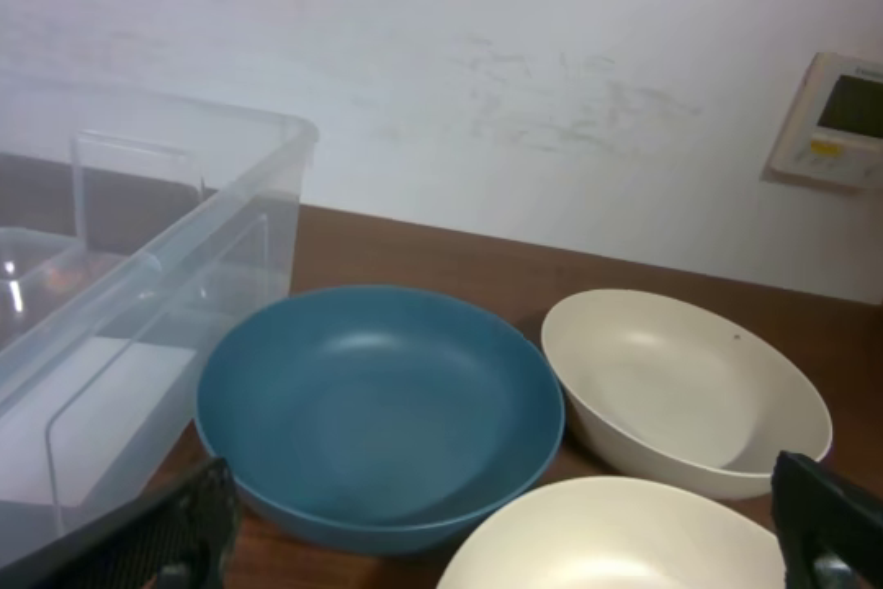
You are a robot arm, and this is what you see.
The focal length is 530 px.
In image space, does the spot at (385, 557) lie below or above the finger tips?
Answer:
Below.
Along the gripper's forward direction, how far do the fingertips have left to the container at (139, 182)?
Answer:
13.2 in.
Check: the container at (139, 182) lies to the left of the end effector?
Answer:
Yes.
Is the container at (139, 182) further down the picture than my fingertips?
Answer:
No.
